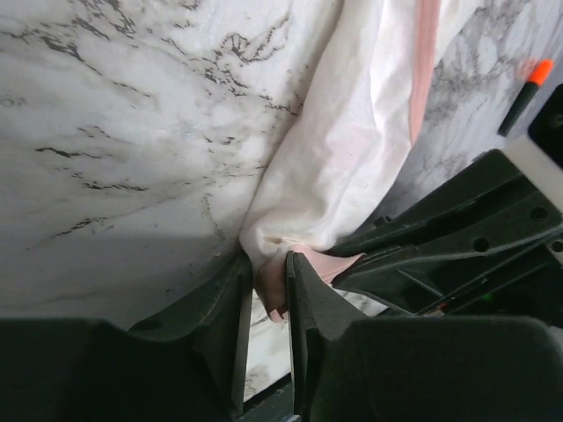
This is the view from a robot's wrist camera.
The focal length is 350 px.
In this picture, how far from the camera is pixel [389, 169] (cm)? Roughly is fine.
17
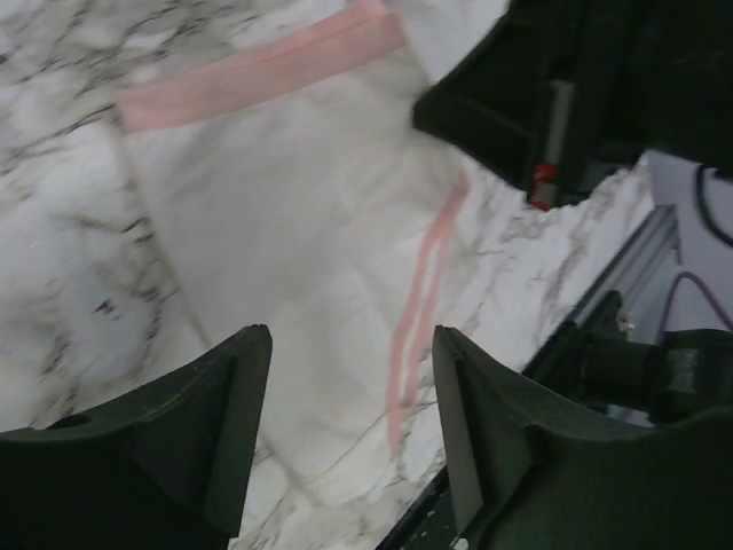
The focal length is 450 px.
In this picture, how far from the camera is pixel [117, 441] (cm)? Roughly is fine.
6
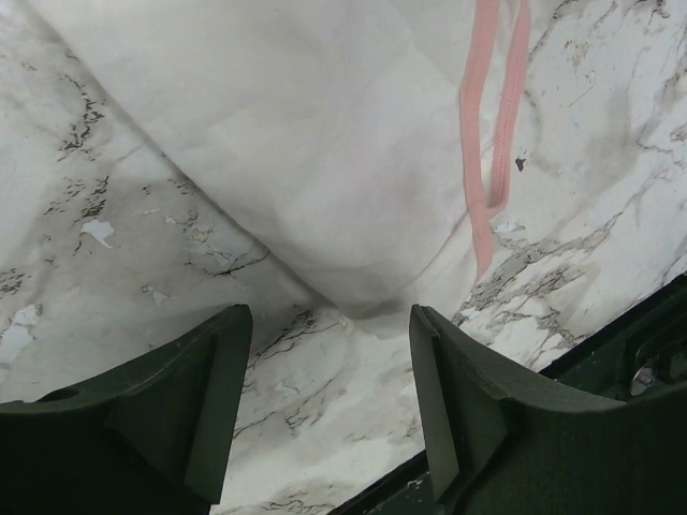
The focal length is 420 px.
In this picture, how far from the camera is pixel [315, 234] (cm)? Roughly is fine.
14
